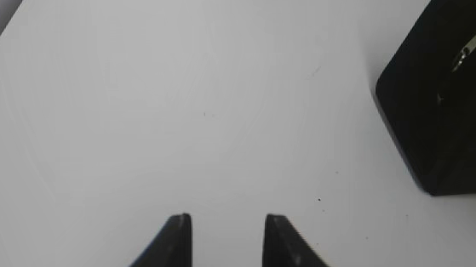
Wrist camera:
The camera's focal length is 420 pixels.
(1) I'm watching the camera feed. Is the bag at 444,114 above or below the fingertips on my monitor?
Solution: Above.
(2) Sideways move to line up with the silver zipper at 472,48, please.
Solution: 20.1 centimetres to the right.
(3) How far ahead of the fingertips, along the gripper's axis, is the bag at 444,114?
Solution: 26.1 centimetres.
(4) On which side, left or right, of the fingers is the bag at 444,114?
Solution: Right.
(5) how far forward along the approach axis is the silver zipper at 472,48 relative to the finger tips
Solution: 24.7 centimetres.
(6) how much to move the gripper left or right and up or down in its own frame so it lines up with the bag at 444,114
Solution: 19.7 centimetres to the right / 4.1 centimetres down.
